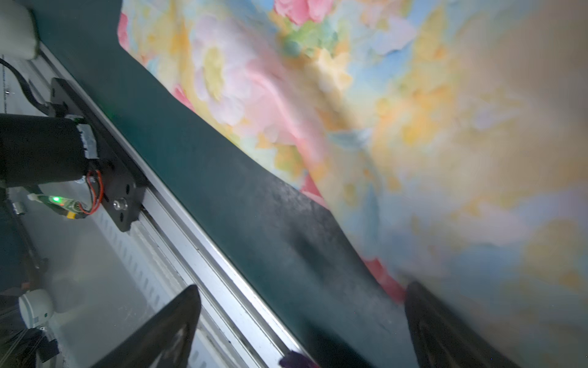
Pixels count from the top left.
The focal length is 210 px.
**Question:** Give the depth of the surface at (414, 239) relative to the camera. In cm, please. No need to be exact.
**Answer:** I'd say 10 centimetres.

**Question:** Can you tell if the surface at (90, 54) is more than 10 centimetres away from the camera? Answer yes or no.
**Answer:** yes

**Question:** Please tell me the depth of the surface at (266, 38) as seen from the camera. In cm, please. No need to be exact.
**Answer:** 11 centimetres.

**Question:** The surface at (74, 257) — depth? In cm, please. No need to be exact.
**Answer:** It's 33 centimetres away.

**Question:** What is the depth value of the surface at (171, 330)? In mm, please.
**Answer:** Estimated at 75 millimetres.

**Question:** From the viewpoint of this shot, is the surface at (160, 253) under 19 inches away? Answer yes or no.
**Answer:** yes

